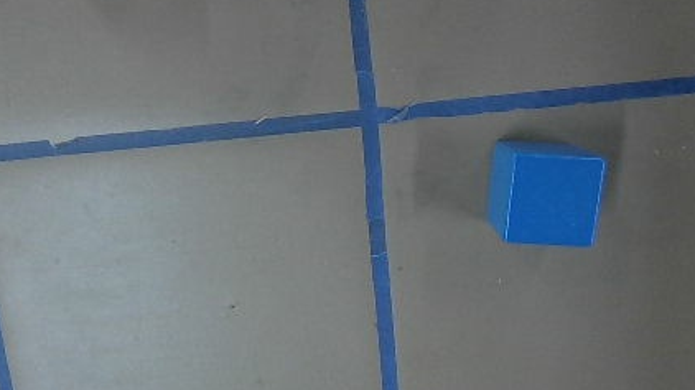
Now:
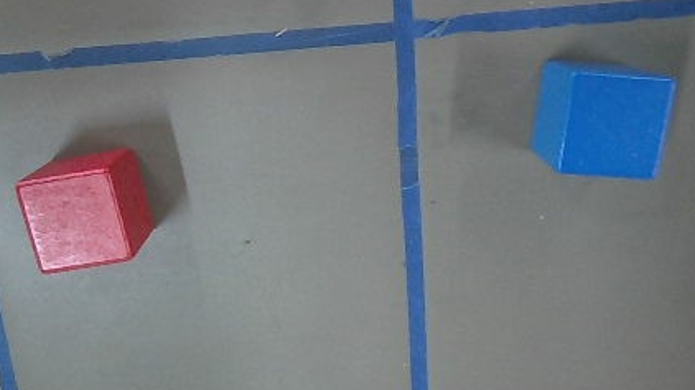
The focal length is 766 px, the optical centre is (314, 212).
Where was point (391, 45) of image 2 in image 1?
[357, 130]
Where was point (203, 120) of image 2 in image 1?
[192, 198]
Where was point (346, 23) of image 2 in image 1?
[317, 112]
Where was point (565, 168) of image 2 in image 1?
[511, 238]
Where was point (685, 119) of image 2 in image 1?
[625, 191]
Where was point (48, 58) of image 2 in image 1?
[55, 146]
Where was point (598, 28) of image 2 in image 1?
[541, 113]
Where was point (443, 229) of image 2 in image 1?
[411, 293]
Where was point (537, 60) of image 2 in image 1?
[488, 141]
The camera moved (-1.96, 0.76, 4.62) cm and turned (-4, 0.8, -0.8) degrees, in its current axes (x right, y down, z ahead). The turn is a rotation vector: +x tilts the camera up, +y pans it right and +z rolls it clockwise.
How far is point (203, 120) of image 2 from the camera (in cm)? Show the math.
Match in image 1: (192, 198)
Lens distortion: small
Without the rotation = (192, 198) rotated by (4, -0.8, 0.8) degrees = (181, 142)
Disparity in x = 181 - 203 = -22 px
Pixels from centre = 181 - 314 = -133 px
Depth = (focal length * move right - pixels from centre * move ahead) / disparity = (766 * (-1.96) - (-133) * 4.62) / (-22) = (-1501.36 - (-614.46)) / (-22) = -886.9 / (-22) = 40.3 cm
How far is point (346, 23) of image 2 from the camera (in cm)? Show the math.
Match in image 1: (317, 112)
Lens distortion: small
Without the rotation = (317, 112) rotated by (4, -0.8, 0.8) degrees = (308, 57)
Disparity in x = 308 - 346 = -38 px
Pixels from centre = 308 - 314 = -6 px
Depth = (focal length * move right - pixels from centre * move ahead) / disparity = (766 * (-1.96) - (-6) * 4.62) / (-38) = (-1501.36 - (-27.72)) / (-38) = -1473.64 / (-38) = 38.8 cm
